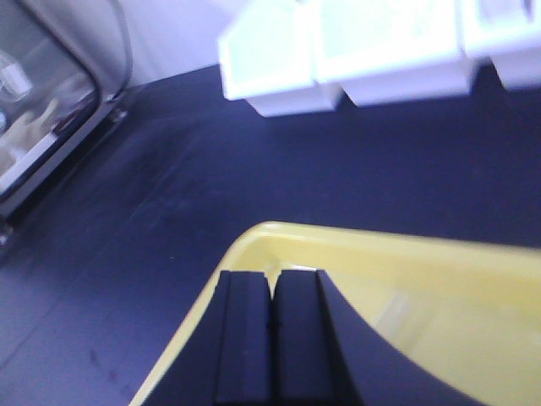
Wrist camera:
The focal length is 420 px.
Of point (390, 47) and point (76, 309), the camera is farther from point (76, 309).
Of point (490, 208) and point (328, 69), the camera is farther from point (328, 69).
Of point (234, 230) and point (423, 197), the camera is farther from point (234, 230).
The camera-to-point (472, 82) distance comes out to 40.7 cm.
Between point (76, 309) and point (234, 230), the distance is 23.9 cm.
